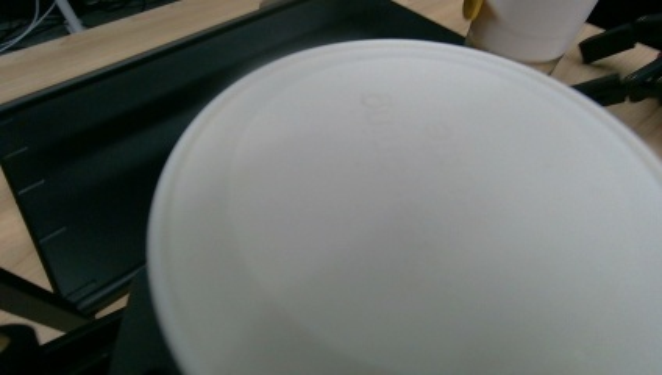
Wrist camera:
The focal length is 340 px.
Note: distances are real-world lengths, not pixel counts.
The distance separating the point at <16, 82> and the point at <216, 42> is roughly 0.17 m.
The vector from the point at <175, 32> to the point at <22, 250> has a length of 0.24 m.
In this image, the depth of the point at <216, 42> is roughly 0.31 m.
